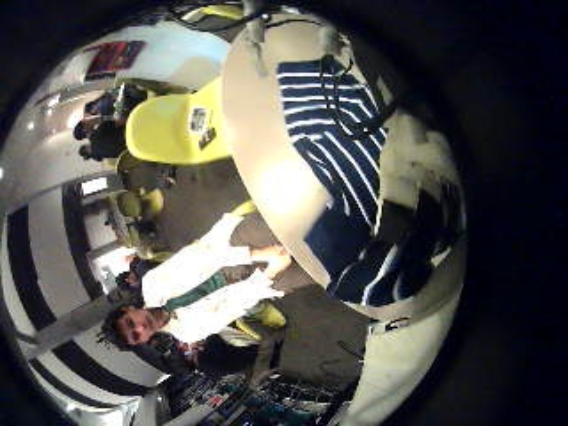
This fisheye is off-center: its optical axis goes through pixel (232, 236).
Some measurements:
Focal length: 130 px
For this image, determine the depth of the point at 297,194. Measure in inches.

9 inches

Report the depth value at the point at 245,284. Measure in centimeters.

61 centimeters

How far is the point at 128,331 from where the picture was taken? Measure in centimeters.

37 centimeters

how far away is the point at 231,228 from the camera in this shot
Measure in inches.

25 inches

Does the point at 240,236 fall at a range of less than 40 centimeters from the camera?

no

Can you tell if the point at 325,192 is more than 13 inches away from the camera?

no

